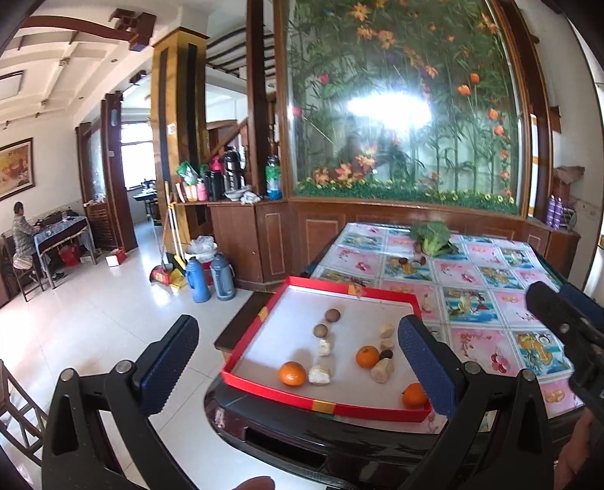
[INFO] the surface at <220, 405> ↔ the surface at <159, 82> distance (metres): 2.55
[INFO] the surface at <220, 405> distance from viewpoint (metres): 0.24
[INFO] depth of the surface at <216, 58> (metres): 2.79
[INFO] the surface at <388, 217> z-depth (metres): 1.47
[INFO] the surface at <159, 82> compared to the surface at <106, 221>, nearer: surface at <159, 82>
